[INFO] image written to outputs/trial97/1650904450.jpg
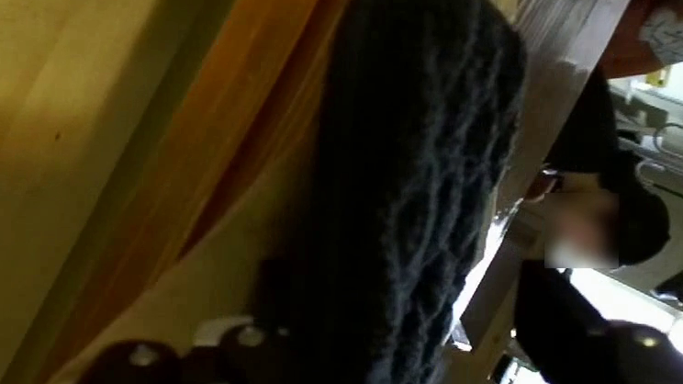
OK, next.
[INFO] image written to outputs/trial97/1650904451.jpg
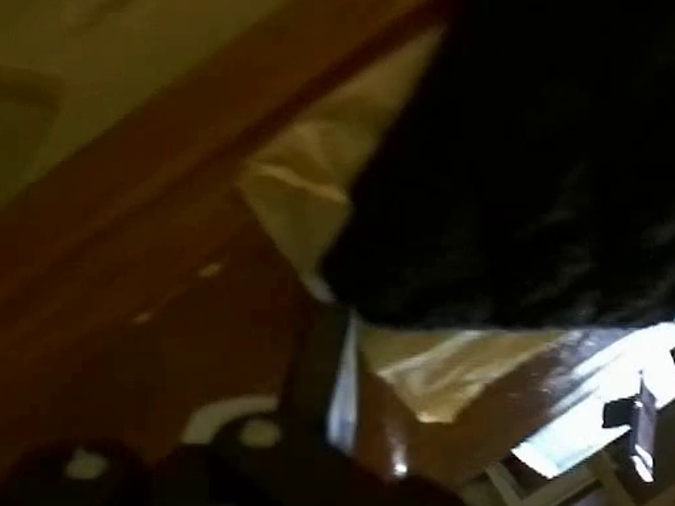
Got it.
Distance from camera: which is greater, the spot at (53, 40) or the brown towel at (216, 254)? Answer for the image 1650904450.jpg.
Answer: the spot at (53, 40)
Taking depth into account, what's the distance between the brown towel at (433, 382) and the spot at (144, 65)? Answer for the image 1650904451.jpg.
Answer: 18.4 cm
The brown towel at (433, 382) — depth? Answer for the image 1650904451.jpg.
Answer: 25.5 cm
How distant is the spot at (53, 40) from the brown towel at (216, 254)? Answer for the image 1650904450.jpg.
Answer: 16.6 cm
